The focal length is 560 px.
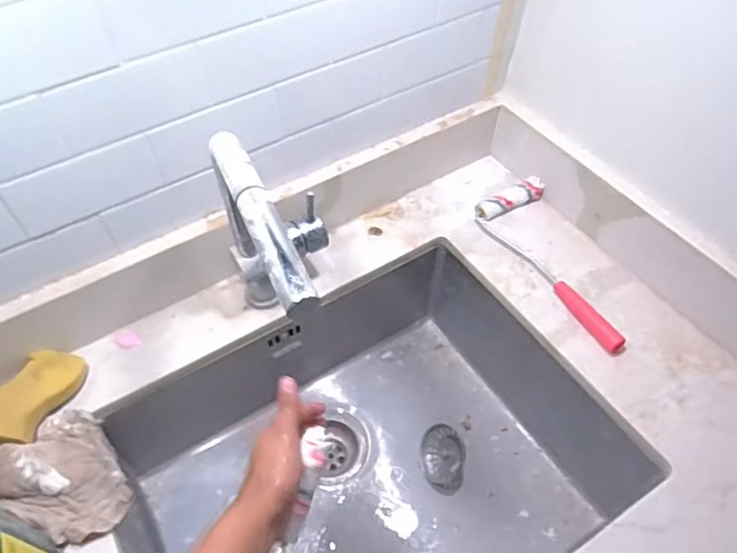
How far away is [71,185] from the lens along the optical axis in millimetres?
573

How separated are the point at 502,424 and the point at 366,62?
566 mm

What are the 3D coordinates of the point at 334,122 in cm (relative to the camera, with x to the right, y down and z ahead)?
(-4.3, -19.7, 71.8)

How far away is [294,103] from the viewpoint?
0.661m

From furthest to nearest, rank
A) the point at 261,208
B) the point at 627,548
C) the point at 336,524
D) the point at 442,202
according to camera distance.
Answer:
the point at 442,202
the point at 336,524
the point at 627,548
the point at 261,208

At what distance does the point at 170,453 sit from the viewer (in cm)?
82.5

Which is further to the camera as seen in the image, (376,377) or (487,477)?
(376,377)

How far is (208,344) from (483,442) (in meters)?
0.438

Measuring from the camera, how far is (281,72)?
0.622 m

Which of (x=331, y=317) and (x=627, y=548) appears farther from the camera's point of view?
(x=331, y=317)

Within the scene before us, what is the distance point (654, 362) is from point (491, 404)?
0.269 meters

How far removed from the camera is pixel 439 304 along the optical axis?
0.954m

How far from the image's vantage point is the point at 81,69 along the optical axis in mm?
501

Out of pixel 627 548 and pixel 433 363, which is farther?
pixel 433 363

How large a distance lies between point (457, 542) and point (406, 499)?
0.088 meters

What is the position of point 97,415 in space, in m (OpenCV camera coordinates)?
(-0.325, 0.168, 0.665)

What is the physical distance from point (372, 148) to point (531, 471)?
0.521 m

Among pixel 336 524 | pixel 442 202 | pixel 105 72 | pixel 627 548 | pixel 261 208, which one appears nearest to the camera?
pixel 261 208

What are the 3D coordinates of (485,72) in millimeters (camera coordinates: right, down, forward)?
(168, -292, 807)

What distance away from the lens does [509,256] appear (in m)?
0.801

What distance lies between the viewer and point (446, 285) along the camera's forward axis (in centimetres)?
91.6

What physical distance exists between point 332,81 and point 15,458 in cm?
54.8

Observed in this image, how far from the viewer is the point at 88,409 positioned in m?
0.661
